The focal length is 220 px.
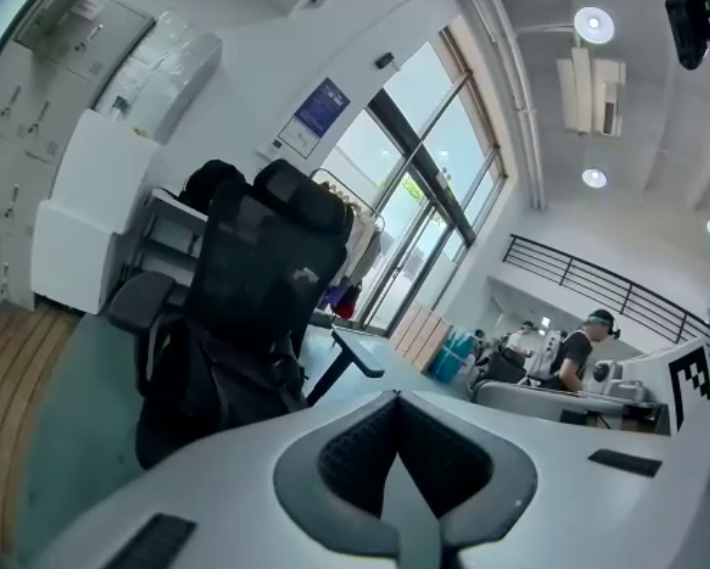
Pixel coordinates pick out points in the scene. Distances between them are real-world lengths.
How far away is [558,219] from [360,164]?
5130 mm

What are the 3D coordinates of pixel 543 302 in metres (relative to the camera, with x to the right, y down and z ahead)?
(4.228, 0.411, 3.767)

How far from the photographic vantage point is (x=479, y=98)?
262.8cm

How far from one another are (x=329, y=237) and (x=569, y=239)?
5.768 m

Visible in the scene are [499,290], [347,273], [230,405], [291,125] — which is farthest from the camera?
[499,290]

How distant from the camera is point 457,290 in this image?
13.274 ft

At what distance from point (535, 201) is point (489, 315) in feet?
11.839

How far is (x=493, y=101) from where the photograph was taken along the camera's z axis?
2.507 metres

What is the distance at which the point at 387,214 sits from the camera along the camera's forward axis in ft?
9.080

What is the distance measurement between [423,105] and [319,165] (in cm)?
186.3

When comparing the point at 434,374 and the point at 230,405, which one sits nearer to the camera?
the point at 230,405

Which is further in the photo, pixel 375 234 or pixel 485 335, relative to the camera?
pixel 485 335

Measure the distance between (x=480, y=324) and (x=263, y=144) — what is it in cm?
655.0

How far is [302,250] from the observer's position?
2.698 feet

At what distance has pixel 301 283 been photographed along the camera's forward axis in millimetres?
832

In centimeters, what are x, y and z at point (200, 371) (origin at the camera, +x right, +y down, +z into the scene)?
(-36.6, 19.7, 45.0)

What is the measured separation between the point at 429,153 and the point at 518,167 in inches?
106.55

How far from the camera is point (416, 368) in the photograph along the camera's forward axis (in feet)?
9.943

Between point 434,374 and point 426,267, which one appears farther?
point 426,267

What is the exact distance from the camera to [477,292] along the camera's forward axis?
468.9 cm

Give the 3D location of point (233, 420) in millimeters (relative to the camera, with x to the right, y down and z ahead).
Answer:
(-304, 322, 457)

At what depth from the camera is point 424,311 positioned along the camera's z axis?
3.224 m

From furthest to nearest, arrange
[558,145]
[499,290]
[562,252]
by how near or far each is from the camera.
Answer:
[499,290] → [562,252] → [558,145]
